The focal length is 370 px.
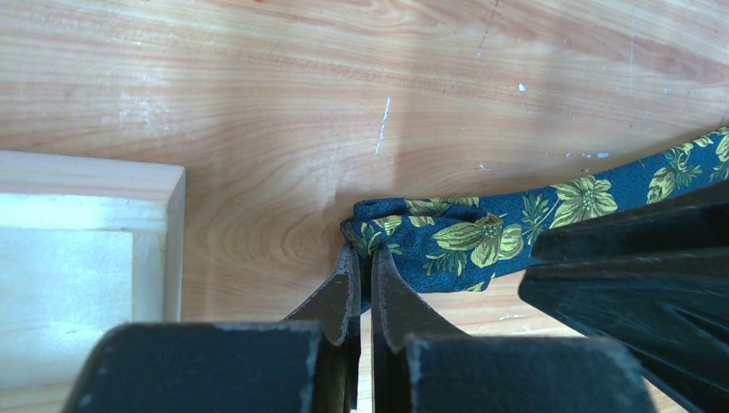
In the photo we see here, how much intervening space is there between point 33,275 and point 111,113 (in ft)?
0.184

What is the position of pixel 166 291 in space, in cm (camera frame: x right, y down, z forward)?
(-4.6, 1.8, 8.3)

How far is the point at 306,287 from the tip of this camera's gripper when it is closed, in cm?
3.0

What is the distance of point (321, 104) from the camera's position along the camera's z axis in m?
0.137

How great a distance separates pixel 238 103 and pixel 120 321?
8.5 centimetres

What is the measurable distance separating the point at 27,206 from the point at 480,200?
0.492ft

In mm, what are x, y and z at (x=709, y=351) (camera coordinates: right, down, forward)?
(88, 37, 96)

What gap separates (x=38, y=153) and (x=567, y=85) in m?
0.211

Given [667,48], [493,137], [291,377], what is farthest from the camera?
[667,48]

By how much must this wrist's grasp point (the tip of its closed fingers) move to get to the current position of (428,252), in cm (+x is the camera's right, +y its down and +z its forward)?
(2.5, 0.0, 0.1)

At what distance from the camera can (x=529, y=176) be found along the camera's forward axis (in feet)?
0.605

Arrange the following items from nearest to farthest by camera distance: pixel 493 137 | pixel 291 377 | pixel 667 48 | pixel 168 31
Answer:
pixel 291 377 → pixel 168 31 → pixel 493 137 → pixel 667 48

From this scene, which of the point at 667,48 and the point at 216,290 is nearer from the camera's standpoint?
the point at 216,290

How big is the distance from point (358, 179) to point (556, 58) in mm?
111

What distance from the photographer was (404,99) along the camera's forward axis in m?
0.149

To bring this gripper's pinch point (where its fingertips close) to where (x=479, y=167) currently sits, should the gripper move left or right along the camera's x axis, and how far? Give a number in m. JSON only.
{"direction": "right", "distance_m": 0.051}

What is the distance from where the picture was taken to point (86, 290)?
0.120 m

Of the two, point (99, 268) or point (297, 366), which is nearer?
point (297, 366)

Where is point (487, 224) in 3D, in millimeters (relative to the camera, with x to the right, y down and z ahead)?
(49, 6, 158)

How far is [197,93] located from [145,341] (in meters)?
0.107

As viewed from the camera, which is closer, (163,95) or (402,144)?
(163,95)

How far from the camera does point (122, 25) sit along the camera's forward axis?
109 millimetres

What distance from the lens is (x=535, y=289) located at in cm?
12.0

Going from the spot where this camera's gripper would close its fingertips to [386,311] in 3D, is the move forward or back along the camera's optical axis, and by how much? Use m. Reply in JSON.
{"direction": "back", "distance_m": 0.066}

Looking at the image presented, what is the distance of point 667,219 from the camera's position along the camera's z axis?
0.346ft

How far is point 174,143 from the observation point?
12.2cm

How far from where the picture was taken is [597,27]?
0.581 feet
